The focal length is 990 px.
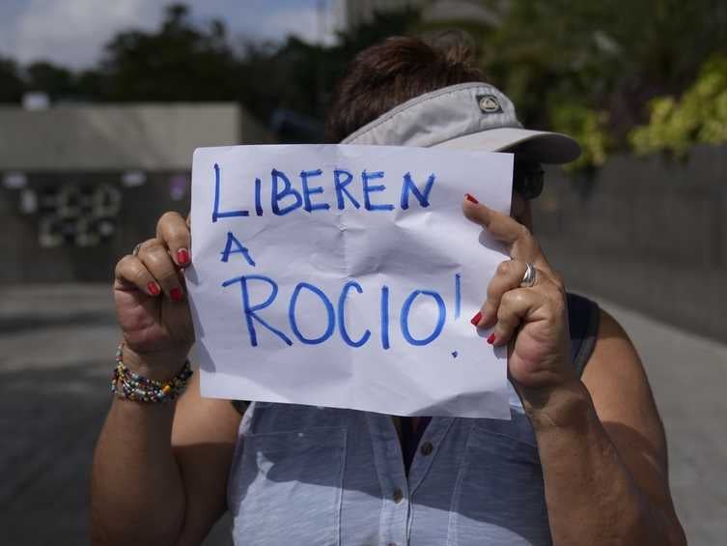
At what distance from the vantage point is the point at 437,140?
170 cm

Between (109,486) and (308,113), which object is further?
(308,113)

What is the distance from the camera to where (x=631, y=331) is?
970 centimetres

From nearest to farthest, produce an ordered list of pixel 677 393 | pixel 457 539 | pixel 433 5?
pixel 457 539 < pixel 677 393 < pixel 433 5

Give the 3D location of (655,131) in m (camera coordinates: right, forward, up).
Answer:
(2.97, 10.19, 1.44)

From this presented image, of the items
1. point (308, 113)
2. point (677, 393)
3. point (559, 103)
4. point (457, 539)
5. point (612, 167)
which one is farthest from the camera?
point (308, 113)

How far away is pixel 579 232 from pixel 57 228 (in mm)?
8691

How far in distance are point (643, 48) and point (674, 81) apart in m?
0.55

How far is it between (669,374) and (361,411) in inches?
245

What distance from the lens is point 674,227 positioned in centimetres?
1011

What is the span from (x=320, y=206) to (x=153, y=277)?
306mm

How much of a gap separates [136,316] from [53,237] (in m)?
15.8

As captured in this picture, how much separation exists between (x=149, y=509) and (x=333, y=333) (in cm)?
50

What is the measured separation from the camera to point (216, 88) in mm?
52048

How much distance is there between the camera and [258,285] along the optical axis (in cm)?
169

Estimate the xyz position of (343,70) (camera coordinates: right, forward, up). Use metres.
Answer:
(-0.04, 1.99, 0.41)

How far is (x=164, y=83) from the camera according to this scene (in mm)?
50154

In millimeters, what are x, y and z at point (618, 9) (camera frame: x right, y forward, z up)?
(3097, 12127, 3206)

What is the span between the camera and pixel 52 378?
26.5 feet

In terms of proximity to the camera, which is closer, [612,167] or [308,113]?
[612,167]

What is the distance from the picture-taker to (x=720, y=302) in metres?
8.74

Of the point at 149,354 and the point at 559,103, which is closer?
the point at 149,354

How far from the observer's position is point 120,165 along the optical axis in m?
16.7
